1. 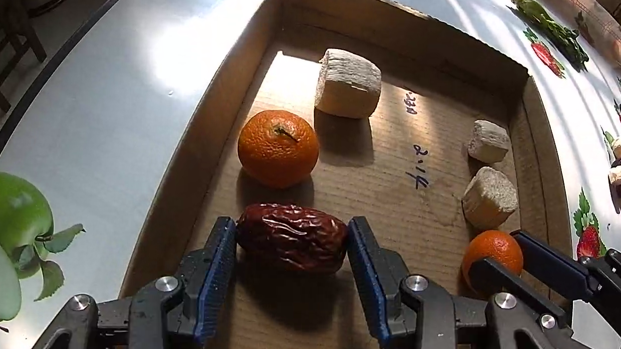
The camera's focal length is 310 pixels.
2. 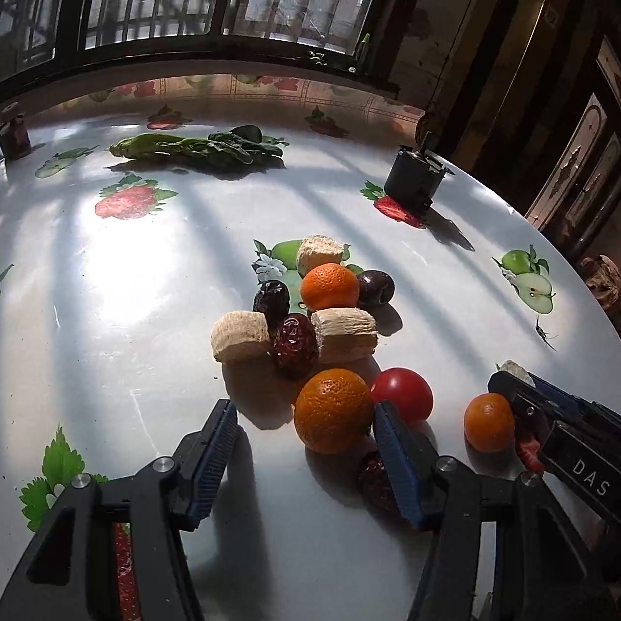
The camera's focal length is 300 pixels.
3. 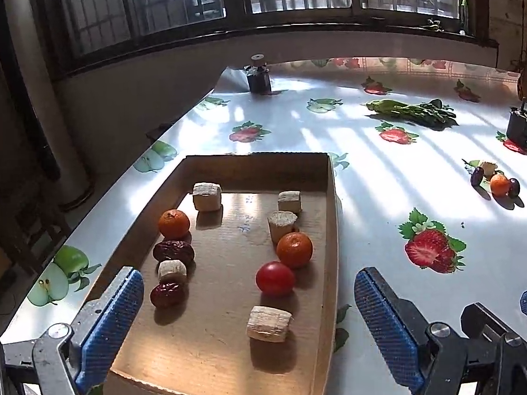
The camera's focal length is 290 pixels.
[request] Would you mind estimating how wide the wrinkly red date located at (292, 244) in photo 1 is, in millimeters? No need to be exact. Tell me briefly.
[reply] Somewhere near 26 mm.
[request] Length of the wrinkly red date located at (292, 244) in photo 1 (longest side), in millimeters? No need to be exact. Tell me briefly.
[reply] Roughly 42 mm at its longest.
